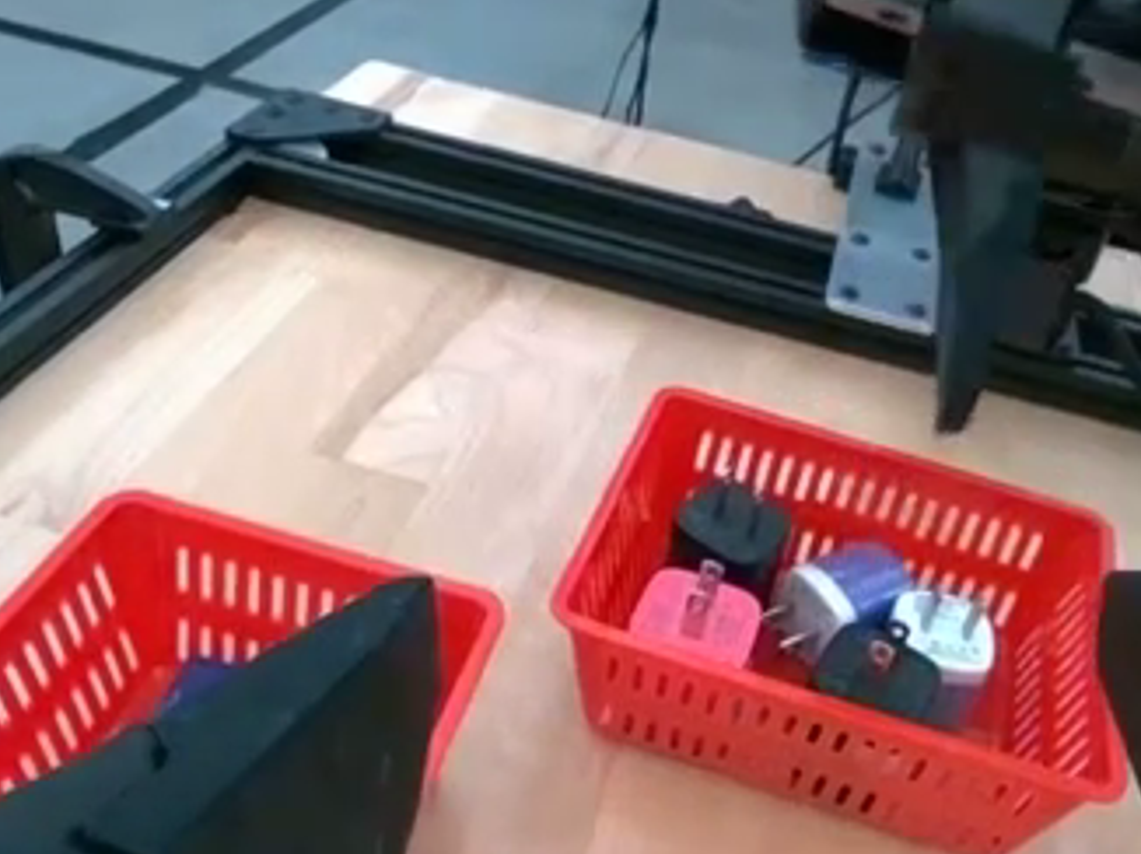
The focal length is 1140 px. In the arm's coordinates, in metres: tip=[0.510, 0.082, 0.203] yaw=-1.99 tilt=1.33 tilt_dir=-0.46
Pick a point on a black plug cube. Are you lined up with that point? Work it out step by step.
Black plug cube: at (733, 526)
Going straight down, the gripper lands: below the image
Gap right in the image ≈ 0.038 m
Gap up in the image ≈ 0.202 m
Image right, in the arm's axes = (cos(yaw), sin(yaw)) = (cos(-1.99), sin(-1.99)) = (-0.407, -0.913)
Image up, in the arm's axes = (-sin(yaw), cos(yaw)) = (0.913, -0.407)
Move = gap right × image right + gap up × image up = 0.038 × (-0.407, -0.913) + 0.202 × (0.913, -0.407) = (0.169, -0.117) m
New position = tip + move = (0.510, 0.082) + (0.169, -0.117) = (0.679, -0.035) m
Length of the move = √(0.169² + (-0.117)²) = 0.206 m
Lined up (within 0.02 m)? 0.206 ≥ 0.02, so no
